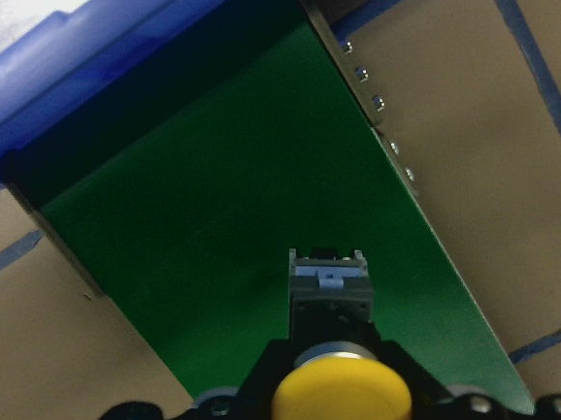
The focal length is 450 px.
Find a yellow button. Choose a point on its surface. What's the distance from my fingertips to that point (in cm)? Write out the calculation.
Where the fingertips would meet: at (330, 363), depth ≈ 16.0 cm
Yellow button: at (333, 395), depth ≈ 11.4 cm
Ahead = object depth - fingertip depth = 11.4 - 16.0 = -4.6 cm
Right of the fingertips ≈ -0.3 cm
Down from the fingertips ≈ -0.8 cm
Total distance = sqrt(ahead^2 + right^2 + down^2) = sqrt((-4.6)^2 + (-0.3)^2 + (-0.8)^2) = 4.7 cm
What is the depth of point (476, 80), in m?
0.257
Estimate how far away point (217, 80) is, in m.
0.192
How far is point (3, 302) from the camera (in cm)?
30.4
